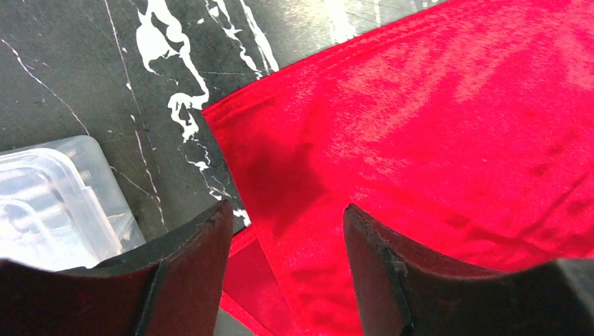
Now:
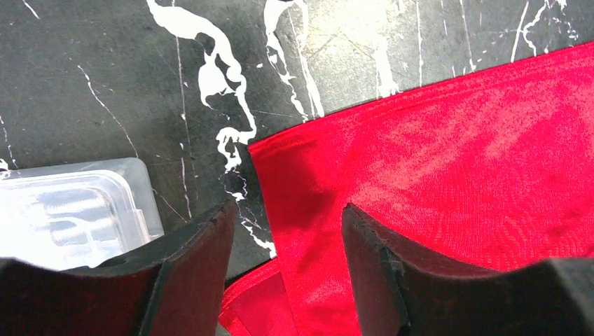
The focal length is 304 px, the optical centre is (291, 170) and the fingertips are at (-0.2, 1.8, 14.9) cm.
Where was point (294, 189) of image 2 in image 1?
[259, 153]
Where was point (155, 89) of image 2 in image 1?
[93, 58]
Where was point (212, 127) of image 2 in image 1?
[161, 94]
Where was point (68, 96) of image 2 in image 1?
[0, 75]
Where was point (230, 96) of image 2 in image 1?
[175, 58]
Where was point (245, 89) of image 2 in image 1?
[189, 50]
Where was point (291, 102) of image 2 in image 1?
[241, 58]
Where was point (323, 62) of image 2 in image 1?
[269, 10]
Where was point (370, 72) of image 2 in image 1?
[322, 16]
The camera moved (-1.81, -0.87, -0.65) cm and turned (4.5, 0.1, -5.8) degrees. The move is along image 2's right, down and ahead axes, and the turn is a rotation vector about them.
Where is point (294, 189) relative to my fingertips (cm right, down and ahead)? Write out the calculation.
In image 1: (259, 153)
Lens distortion: small
With the camera's turn undone = (259, 153) rotated by (-4.5, -0.1, 5.8) degrees = (259, 174)
Parallax in x = 259 − 294 = -35 px
Pixels from centre = 259 − 291 = -32 px
Depth = (focal length × move right − pixels from centre × move ahead) / parallax = (304 × (-1.81) − (-32) × (-0.65)) / (-35) = (-550.24 − 20.8) / (-35) = -571.04 / (-35) = 16.3 cm
Right of the camera = (x − centre x) × depth / focal length = (294 − 291) × 16.3 / 304 = 0.2 cm
Down from the camera = (y − centre y) × depth / focal length = (189 − 170) × 16.3 / 304 = 1.0 cm
Offset = (right, down, depth) − fingertips = (0.2, 1.0, 16.3) − (-0.2, 1.8, 14.9) = (0.4, -0.8, 1.4) cm
Between the fingers? maybe
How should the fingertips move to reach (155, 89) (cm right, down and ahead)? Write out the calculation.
In image 1: (93, 58)
Lens distortion: small
With the camera's turn undone = (93, 58) rotated by (-4.5, -0.1, 5.8) degrees = (109, 66)
Parallax in x = 109 − 155 = -46 px
Pixels from centre = 109 − 291 = -182 px
Depth = (focal length × move right − pixels from centre × move ahead) / parallax = (304 × (-1.81) − (-182) × (-0.65)) / (-46) = (-550.24 − 118.3) / (-46) = -668.54 / (-46) = 14.5 cm
Right of the camera = (x − centre x) × depth / focal length = (155 − 291) × 14.5 / 304 = -6.5 cm
Down from the camera = (y − centre y) × depth / focal length = (89 − 170) × 14.5 / 304 = -3.9 cm
Offset = (right, down, depth) − fingertips = (-6.5, -3.9, 14.5) − (-0.2, 1.8, 14.9) = (-6.3, -5.7, -0.4) cm
Between the fingers? no
